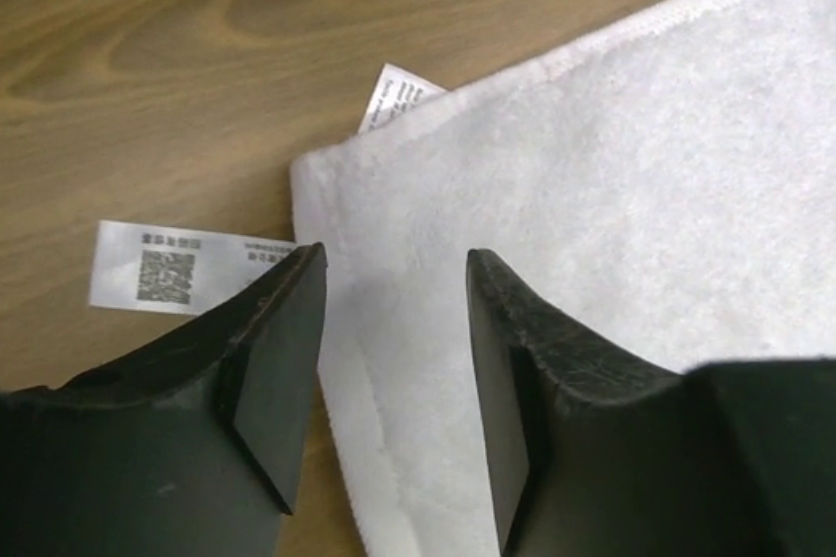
Q: Which one's closer to my fingers, the care label at x=156, y=269 or the towel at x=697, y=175?
A: the care label
